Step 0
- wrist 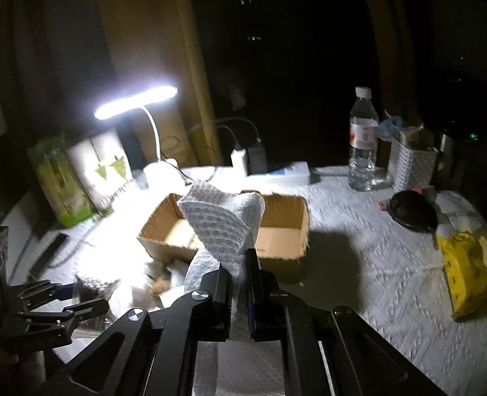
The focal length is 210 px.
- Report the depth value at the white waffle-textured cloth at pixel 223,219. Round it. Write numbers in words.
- four inches
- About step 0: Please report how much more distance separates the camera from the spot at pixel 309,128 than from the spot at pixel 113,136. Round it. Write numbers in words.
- eleven inches
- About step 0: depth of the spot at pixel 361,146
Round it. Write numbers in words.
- fourteen inches
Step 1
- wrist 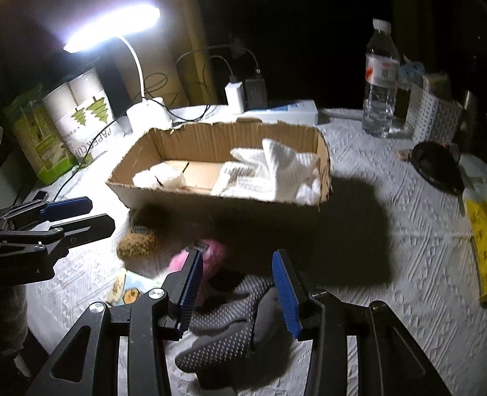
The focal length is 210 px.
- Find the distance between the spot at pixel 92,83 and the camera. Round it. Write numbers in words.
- twelve inches
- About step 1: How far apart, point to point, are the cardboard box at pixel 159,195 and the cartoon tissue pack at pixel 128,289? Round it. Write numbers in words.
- four inches
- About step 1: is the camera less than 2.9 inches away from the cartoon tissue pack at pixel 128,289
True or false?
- false
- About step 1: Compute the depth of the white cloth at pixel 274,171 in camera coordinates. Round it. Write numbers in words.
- eight inches
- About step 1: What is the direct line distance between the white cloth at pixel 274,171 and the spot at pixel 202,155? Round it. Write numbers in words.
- six inches
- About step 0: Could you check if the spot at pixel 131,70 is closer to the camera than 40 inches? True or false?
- true
